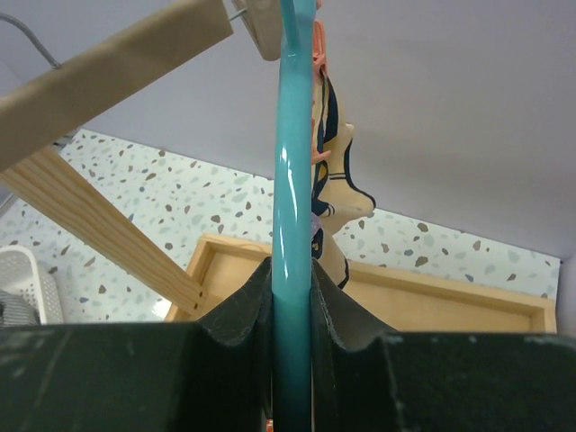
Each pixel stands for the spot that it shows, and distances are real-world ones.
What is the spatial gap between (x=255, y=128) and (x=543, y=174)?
43.8 cm

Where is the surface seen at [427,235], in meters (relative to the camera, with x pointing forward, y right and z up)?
(0.636, 0.237, -0.025)

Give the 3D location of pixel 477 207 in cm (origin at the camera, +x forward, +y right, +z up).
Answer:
(55.9, 29.0, 2.2)

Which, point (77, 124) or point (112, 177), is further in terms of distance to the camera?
point (112, 177)

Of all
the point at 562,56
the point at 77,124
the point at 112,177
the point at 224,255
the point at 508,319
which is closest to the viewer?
the point at 77,124

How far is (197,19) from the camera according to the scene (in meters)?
0.189

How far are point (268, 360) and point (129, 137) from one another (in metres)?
0.893

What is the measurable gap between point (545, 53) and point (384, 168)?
0.879 ft

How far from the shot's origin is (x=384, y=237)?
2.121 feet

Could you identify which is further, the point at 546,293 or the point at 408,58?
the point at 546,293

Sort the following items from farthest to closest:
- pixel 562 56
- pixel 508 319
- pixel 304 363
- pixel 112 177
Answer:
pixel 112 177
pixel 508 319
pixel 562 56
pixel 304 363

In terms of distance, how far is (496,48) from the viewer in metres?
0.347

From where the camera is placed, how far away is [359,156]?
1.875 feet

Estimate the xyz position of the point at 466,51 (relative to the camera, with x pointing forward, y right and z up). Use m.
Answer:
(0.362, 0.177, 0.175)

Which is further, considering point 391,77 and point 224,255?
point 224,255

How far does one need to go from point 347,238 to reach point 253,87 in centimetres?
30.8

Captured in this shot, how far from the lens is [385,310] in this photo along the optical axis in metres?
0.575

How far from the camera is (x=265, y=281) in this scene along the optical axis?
0.365 feet

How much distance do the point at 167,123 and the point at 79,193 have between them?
0.433 meters

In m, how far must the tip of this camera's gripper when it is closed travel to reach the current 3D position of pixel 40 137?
0.147

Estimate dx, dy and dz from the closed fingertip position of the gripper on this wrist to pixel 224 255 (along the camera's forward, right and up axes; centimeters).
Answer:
(51.8, -13.1, -4.6)

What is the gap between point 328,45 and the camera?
423 mm

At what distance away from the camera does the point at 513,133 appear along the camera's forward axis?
0.421 meters

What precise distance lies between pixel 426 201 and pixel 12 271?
0.791 meters

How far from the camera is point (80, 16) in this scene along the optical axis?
559mm

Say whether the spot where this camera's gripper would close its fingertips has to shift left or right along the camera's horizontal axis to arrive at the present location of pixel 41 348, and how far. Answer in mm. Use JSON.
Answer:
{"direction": "left", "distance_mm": 22}

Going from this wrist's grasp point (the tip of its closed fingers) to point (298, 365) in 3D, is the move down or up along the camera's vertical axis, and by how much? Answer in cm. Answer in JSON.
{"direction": "down", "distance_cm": 2.4}
